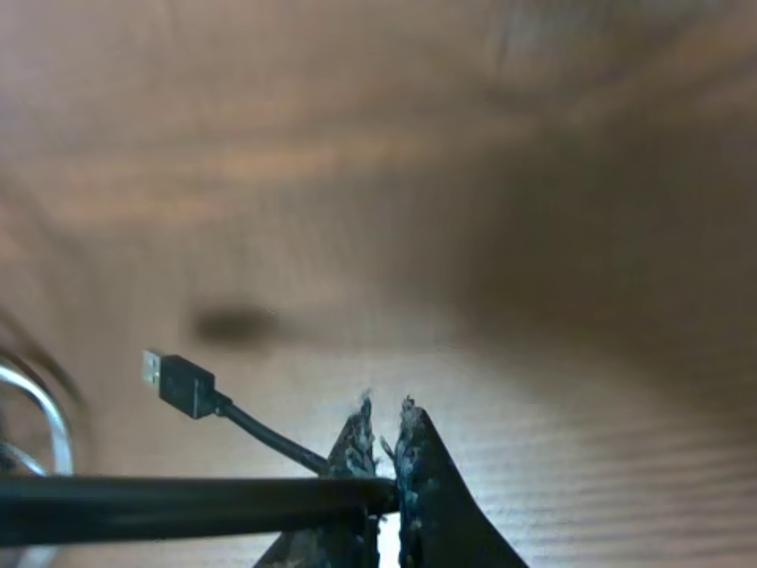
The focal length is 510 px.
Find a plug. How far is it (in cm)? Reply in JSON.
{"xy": [182, 381], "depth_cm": 20.4}
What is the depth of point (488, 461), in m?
0.179
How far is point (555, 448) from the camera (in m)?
0.175
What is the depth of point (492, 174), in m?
0.190
